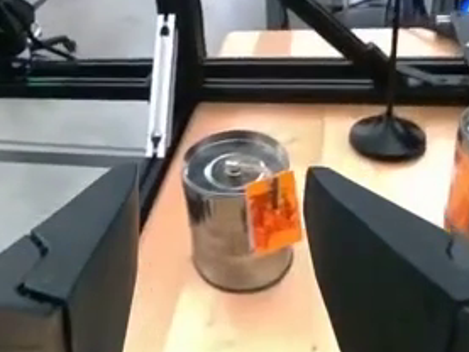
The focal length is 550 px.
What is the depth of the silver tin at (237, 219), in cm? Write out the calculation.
Physical span ≈ 11.3 cm
Opposite edges: (234, 130), (240, 291)
Span in the image = √((240 − 234)² + (291 − 130)²) = 161 px
Depth = focal length × physical span / span in the image = 550 × 11.3 / 161 = 38.6 cm
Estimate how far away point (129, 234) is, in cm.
9.1
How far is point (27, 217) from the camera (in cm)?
174.1
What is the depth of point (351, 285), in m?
0.084
